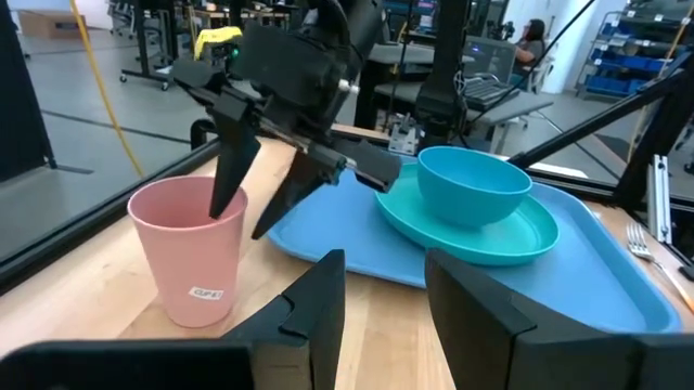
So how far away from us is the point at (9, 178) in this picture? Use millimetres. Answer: Around 2011 millimetres.
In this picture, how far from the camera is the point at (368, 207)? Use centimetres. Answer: Around 51.1 centimetres.
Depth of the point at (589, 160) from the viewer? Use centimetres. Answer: 325.5 centimetres or so.
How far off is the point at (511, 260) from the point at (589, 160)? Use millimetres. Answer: I'd say 3554 millimetres.
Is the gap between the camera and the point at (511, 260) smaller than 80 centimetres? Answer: Yes
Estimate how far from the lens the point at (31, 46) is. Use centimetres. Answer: Roughly 446.4 centimetres from the viewpoint.
